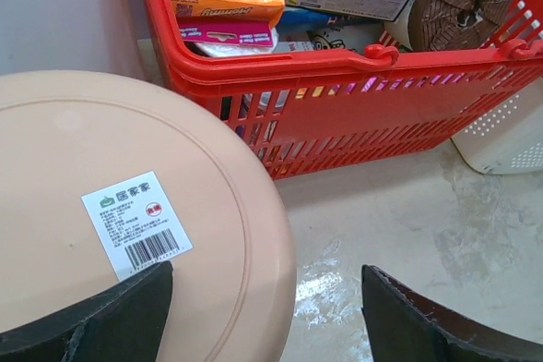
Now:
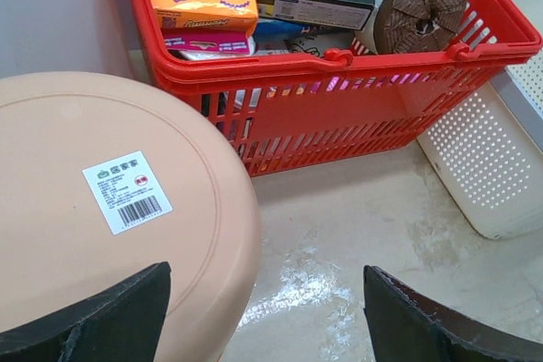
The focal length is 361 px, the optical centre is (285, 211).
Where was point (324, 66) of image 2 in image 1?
[365, 66]
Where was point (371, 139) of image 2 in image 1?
[400, 142]
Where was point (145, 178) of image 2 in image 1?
[158, 207]
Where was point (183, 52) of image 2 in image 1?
[200, 44]
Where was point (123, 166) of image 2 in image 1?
[132, 191]
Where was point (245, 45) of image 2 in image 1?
[268, 37]
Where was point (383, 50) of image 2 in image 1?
[418, 44]
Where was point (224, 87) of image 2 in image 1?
[249, 88]
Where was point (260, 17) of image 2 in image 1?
[285, 5]
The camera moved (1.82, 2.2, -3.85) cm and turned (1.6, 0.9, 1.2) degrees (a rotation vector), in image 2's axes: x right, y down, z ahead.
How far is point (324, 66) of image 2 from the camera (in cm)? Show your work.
Match in image 1: (365, 66)
Lens distortion: small
Corrected for the turn = (365, 66) rotated by (-1.6, -0.9, -1.2) degrees = (355, 76)
Parallax in x = 355 − 324 = 31 px
Pixels from centre = 355 − 285 = 70 px
Depth = (focal length × move right − pixels from centre × move ahead) / parallax = (361 × 1.82 − 70 × (-3.85)) / 31 = (657.02 − (-269.5)) / 31 = 926.52 / 31 = 29.9 cm
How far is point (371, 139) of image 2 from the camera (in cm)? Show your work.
Match in image 1: (400, 142)
Lens distortion: small
Corrected for the turn = (400, 142) rotated by (-1.6, -0.9, -1.2) degrees = (392, 150)
Parallax in x = 392 − 371 = 21 px
Pixels from centre = 392 − 285 = 107 px
Depth = (focal length × move right − pixels from centre × move ahead) / parallax = (361 × 1.82 − 107 × (-3.85)) / 21 = (657.02 − (-411.95)) / 21 = 1068.97 / 21 = 50.9 cm
